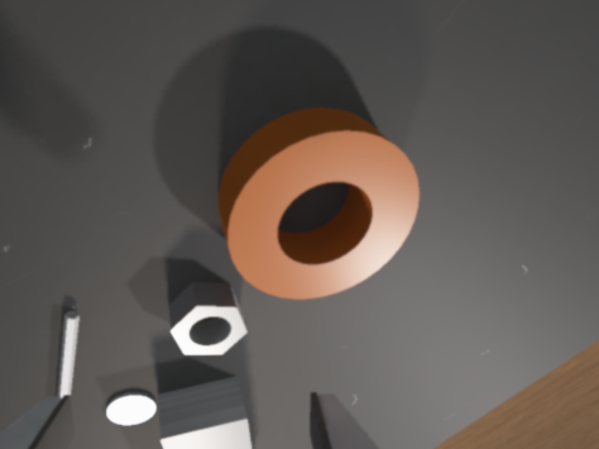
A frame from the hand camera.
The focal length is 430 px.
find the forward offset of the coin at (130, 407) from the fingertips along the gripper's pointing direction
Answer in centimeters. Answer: 6.0 cm
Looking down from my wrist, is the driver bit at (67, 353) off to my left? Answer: yes
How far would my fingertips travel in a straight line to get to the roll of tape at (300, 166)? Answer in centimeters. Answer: 8.0 cm
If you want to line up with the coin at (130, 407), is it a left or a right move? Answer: left
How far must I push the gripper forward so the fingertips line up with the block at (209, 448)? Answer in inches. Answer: 2.1 in
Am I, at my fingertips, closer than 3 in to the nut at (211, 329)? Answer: yes
